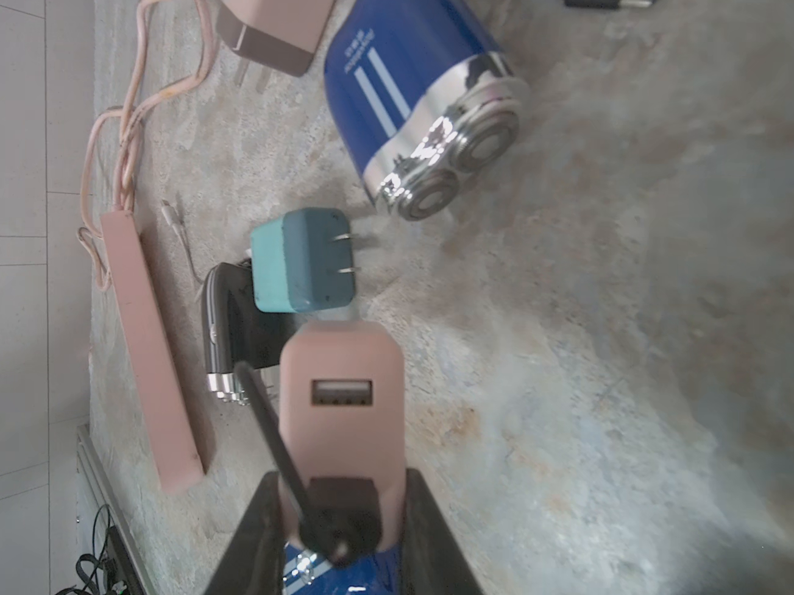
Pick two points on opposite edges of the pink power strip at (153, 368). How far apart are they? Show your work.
Real size ≈ 22.7 cm
Edge pixels: (111, 211), (185, 489)
Size in the image = sqrt((185 - 111)^2 + (489 - 211)^2) = 288 px
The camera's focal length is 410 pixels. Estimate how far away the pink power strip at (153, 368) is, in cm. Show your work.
Distance = focal length * real size / size in the image = 410 * 22.7 / 288 = 32.3 cm
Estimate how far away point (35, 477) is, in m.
0.645
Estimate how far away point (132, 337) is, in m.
0.332
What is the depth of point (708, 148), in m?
0.097
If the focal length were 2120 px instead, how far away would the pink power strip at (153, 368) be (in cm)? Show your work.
Distance = focal length * real size / size in the image = 2120 * 22.7 / 288 = 167.1 cm
